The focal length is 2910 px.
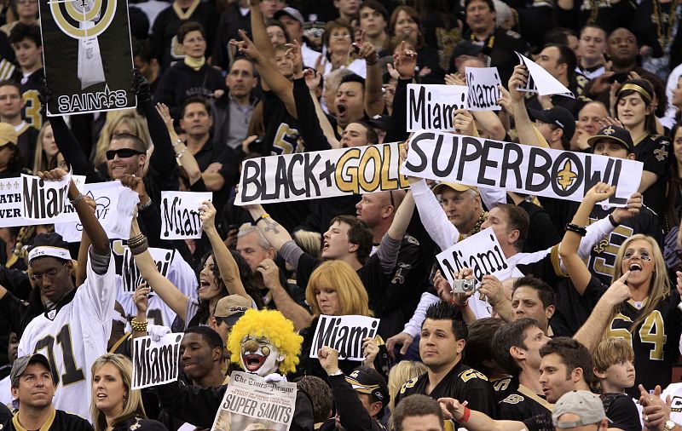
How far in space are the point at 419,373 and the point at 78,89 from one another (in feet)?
14.0

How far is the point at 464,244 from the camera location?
18.0 m

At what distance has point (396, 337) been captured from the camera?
62.8 ft

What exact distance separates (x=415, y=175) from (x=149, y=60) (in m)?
12.3

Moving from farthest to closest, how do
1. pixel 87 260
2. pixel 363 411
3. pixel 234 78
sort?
pixel 234 78
pixel 87 260
pixel 363 411

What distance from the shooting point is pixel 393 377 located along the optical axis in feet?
56.4

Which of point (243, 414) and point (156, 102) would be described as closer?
point (243, 414)

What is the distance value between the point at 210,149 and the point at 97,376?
9426 mm

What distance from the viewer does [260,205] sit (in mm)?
20656

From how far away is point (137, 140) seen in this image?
22062 millimetres

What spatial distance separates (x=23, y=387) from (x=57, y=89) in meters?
3.96

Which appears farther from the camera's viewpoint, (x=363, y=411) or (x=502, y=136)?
(x=502, y=136)

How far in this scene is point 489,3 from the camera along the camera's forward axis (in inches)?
1078

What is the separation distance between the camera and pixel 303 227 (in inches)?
891

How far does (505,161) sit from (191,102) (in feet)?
25.2

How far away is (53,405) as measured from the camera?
17859mm

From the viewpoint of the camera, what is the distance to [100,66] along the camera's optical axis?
20.2 m

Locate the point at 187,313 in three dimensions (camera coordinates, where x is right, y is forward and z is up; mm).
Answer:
(-1042, 19734, -661)

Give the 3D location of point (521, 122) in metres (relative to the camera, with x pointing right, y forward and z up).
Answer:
(1.26, 20.41, 0.65)

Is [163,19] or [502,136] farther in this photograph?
[163,19]

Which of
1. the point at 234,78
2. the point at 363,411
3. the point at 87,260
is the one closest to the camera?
the point at 363,411

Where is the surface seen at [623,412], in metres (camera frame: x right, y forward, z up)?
(1.45, 14.94, -1.01)

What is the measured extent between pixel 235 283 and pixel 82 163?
2534 millimetres
